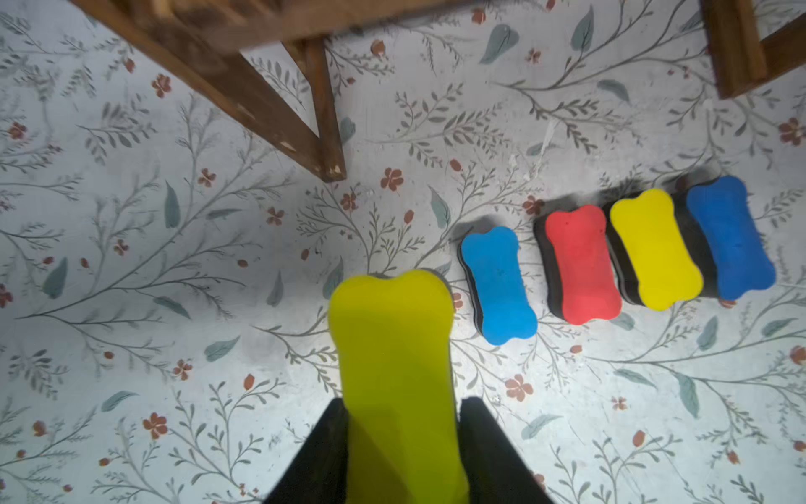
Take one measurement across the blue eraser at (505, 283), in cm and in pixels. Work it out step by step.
Actual size ≈ 3.1 cm
Edges: (475, 291), (522, 280)
Size in the image = √((522 - 475)² + (291 - 280)²) = 48 px
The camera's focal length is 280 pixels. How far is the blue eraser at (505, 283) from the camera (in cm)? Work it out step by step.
Distance = focal length · actual size / size in the image = 280 · 3.1 / 48 = 18.1 cm
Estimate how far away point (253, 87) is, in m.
0.114
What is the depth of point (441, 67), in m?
0.206
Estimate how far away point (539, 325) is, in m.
0.199
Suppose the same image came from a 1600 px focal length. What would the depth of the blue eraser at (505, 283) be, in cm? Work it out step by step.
Distance = focal length · actual size / size in the image = 1600 · 3.1 / 48 = 103.3 cm
